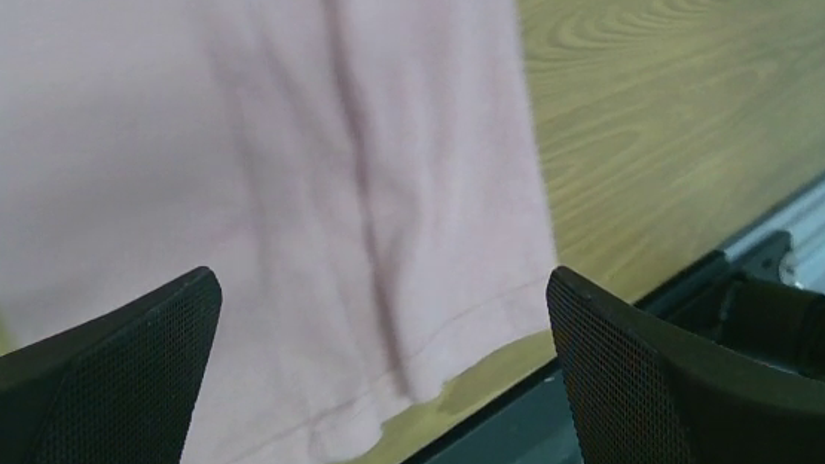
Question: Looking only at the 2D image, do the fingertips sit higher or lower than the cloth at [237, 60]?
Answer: The fingertips are lower in the 2D image.

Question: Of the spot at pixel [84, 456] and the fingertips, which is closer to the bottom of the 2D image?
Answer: The spot at pixel [84, 456] is closer to the bottom edge than the fingertips.

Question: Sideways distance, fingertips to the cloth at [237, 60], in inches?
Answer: Best guess: 2.3 inches to the left.

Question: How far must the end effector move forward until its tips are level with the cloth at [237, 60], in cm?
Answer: 10.8 centimetres or so.

